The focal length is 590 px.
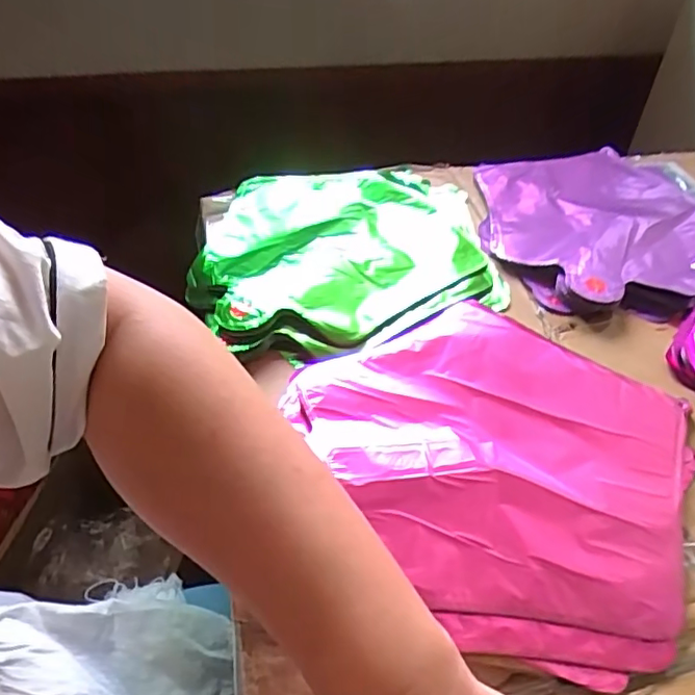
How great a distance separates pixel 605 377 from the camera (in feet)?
1.329

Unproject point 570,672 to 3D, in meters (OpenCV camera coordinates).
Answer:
(0.106, 0.155, 0.280)

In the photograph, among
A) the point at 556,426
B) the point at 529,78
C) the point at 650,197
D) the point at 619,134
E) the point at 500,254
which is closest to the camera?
the point at 556,426

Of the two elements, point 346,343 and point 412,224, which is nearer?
point 346,343

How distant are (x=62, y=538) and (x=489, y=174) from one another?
2.572ft

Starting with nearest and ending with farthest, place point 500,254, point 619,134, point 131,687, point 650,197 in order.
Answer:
1. point 131,687
2. point 500,254
3. point 650,197
4. point 619,134

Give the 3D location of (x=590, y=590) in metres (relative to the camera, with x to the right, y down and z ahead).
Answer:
(0.124, 0.124, 0.299)

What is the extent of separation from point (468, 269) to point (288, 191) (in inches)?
9.66

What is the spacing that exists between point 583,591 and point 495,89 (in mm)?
650

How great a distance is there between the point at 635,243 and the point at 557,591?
1.163 ft

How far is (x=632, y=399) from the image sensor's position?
15.48 inches

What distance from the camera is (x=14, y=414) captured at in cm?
22.0

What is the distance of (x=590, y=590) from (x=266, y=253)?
343 millimetres

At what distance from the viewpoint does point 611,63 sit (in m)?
0.940

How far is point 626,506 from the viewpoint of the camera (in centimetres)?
33.2

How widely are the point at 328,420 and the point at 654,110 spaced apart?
0.944 meters

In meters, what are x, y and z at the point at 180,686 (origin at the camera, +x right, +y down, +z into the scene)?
(-0.126, 0.255, 0.442)

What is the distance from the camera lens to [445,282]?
1.579 ft

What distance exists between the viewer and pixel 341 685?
216 millimetres

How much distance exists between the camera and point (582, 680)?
10.99 inches

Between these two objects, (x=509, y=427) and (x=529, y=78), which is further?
(x=529, y=78)

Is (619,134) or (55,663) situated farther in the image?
(619,134)

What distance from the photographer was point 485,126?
0.916m
